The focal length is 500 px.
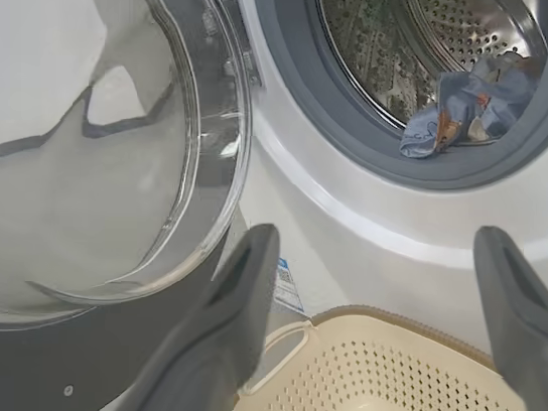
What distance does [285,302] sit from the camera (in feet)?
2.550

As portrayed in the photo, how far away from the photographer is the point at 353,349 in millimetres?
597

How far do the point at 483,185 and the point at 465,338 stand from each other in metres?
0.184

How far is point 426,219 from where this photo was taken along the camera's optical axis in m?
0.490

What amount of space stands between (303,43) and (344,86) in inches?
2.62

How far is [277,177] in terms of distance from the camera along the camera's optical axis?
61.0 cm

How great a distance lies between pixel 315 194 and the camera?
581mm

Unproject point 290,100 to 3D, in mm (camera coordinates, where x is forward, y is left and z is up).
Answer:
(544, -17, 116)

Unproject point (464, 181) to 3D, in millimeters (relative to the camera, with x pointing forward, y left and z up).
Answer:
(428, -173, 20)

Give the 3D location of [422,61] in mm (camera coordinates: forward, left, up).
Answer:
(694, -218, 213)

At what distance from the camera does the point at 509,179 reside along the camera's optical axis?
1.297ft

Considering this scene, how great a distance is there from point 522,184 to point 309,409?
36.5 centimetres

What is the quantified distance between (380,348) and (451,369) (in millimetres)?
94

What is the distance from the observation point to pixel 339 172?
550 mm

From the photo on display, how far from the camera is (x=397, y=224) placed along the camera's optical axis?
20.57 inches

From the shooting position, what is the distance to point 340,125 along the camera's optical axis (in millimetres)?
516
